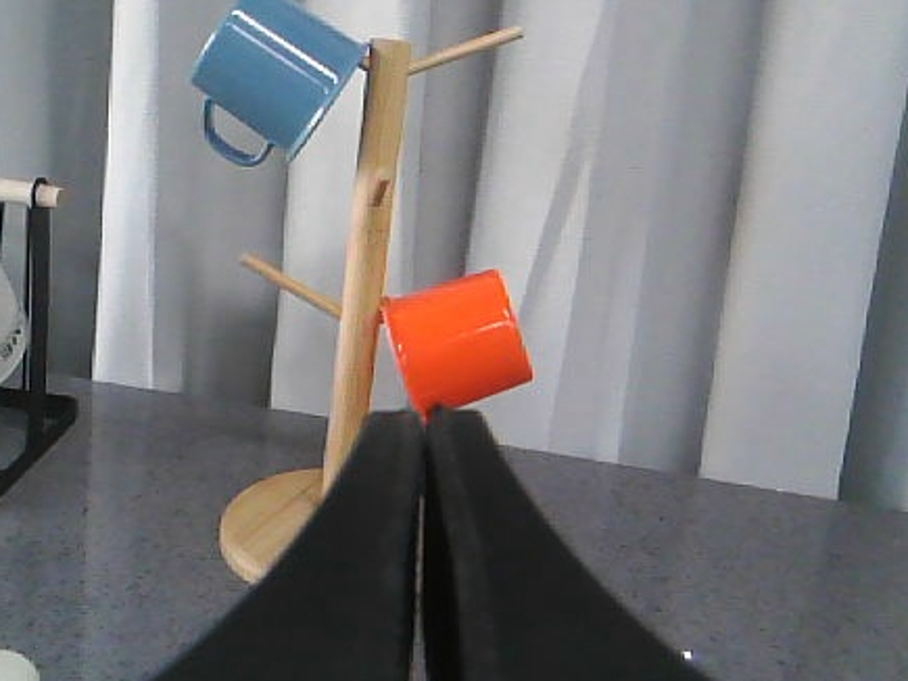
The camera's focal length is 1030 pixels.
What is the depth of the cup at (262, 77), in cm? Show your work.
Actual size ≈ 6.7 cm
Endpoints: (208, 40), (321, 118)
Apparent size = √((321 − 208)² + (118 − 40)²) = 137 px
Depth = focal length × actual size / apparent size = 1030 × 6.7 / 137 = 50.4 cm
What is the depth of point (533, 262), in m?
0.702
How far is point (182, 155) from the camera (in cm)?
73.2
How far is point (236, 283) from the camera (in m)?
0.774
